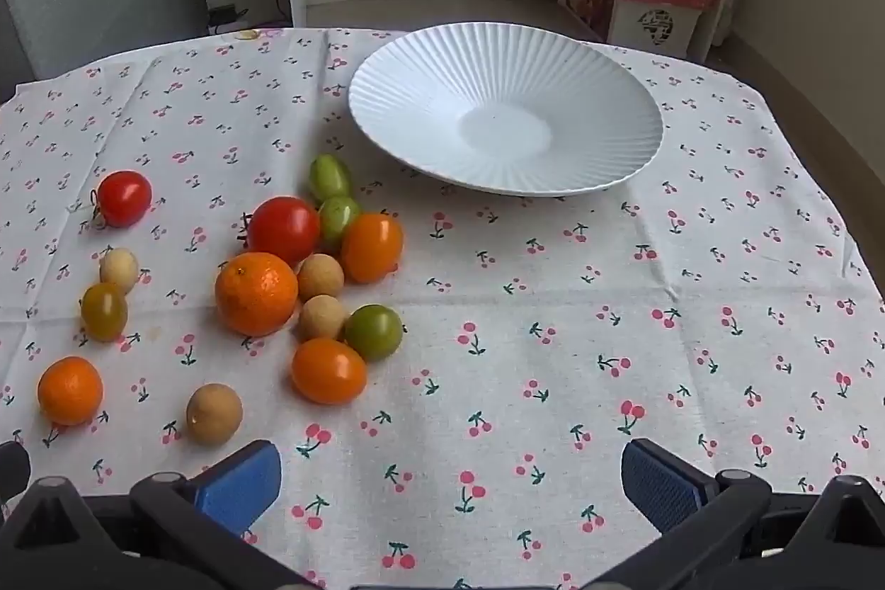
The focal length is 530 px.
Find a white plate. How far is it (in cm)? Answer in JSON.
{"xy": [492, 107], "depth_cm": 37.0}
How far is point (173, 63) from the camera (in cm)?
40.8
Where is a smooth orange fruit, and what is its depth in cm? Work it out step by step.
Position in the image: (256, 286)
Edge pixels: (256, 252), (256, 336)
Size in the image = 336 - 252 = 84 px
Real size: about 4.1 cm
Depth = focal length * real size / size in the image = 530 * 4.1 / 84 = 25.9 cm
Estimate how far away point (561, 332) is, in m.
0.272
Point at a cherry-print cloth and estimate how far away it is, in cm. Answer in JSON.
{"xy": [701, 305], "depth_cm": 28.3}
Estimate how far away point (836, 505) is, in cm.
6.7
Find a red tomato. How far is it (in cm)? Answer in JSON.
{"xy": [284, 225], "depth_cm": 26.5}
